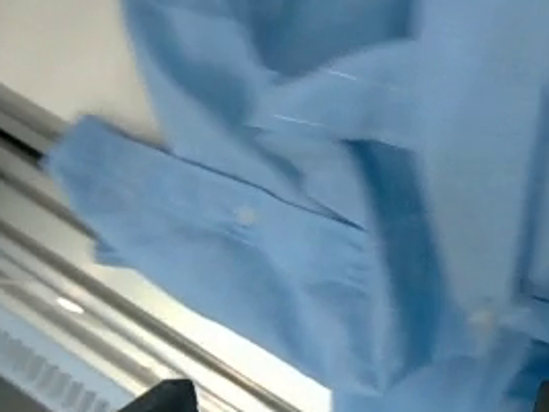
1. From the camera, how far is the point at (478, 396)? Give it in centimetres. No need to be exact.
approx. 40 centimeters
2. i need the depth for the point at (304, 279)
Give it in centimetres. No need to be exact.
approx. 40 centimeters
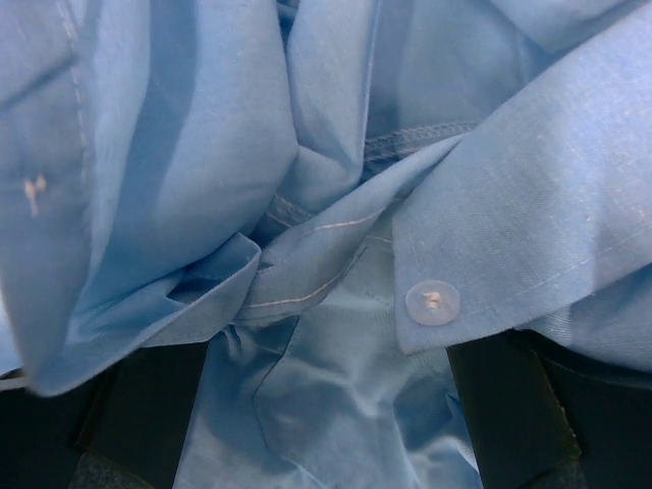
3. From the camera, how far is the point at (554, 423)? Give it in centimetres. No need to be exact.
approx. 8 centimeters
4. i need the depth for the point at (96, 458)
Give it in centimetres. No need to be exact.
approx. 8 centimeters
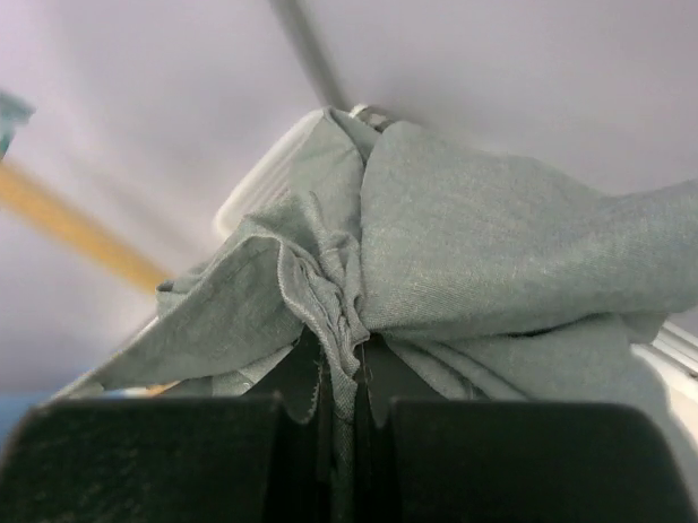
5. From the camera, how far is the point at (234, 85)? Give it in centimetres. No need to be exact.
approx. 64 centimeters
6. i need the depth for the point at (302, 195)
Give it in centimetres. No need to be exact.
approx. 14 centimeters
